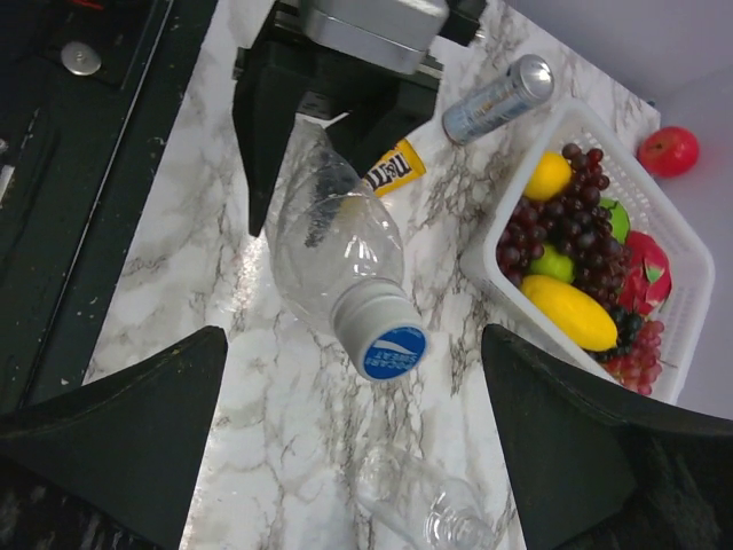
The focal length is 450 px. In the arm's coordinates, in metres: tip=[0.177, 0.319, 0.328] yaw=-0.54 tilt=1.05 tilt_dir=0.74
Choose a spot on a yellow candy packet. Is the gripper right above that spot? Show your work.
Yellow candy packet: at (401, 166)
Spot straight below the gripper: (213, 332)
Gap right in the picture ≈ 0.196 m
Gap up in the picture ≈ 0.185 m
Picture right, in the arm's axes = (cos(yaw), sin(yaw)) = (cos(-0.54), sin(-0.54)) = (0.858, -0.514)
Picture up, in the arm's axes = (-sin(yaw), cos(yaw)) = (0.514, 0.858)
Move = gap right × picture right + gap up × picture up = 0.196 × (0.858, -0.514) + 0.185 × (0.514, 0.858) = (0.263, 0.058) m
New position = tip + move = (0.177, 0.319) + (0.263, 0.058) = (0.440, 0.377) m
Length of the move = √(0.263² + 0.058²) = 0.269 m
Lined up (within 0.02 m)? 0.269 ≥ 0.02, so no
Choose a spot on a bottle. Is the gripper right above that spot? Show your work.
Bottle: at (335, 241)
Spot straight below the gripper: (213, 332)
Gap right in the picture ≈ 0.010 m
Gap up in the picture ≈ 0.040 m
Picture right, in the arm's axes = (cos(yaw), sin(yaw)) = (cos(-0.54), sin(-0.54)) = (0.858, -0.514)
Picture up, in the arm's axes = (-sin(yaw), cos(yaw)) = (0.514, 0.858)
Move = gap right × picture right + gap up × picture up = 0.010 × (0.858, -0.514) + 0.040 × (0.514, 0.858) = (0.029, 0.029) m
New position = tip + move = (0.177, 0.319) + (0.029, 0.029) = (0.206, 0.348) m
Length of the move = √(0.029² + 0.029²) = 0.041 m
Lined up (within 0.02 m)? 0.041 ≥ 0.02, so no
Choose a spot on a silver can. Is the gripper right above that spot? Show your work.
Silver can: at (525, 86)
Spot straight below the gripper: (213, 332)
Gap right in the picture ≈ 0.270 m
Gap up in the picture ≈ 0.241 m
Picture right, in the arm's axes = (cos(yaw), sin(yaw)) = (cos(-0.54), sin(-0.54)) = (0.858, -0.514)
Picture up, in the arm's axes = (-sin(yaw), cos(yaw)) = (0.514, 0.858)
Move = gap right × picture right + gap up × picture up = 0.270 × (0.858, -0.514) + 0.241 × (0.514, 0.858) = (0.356, 0.068) m
New position = tip + move = (0.177, 0.319) + (0.356, 0.068) = (0.533, 0.387) m
Length of the move = √(0.356² + 0.068²) = 0.362 m
Lined up (within 0.02 m)? 0.362 ≥ 0.02, so no
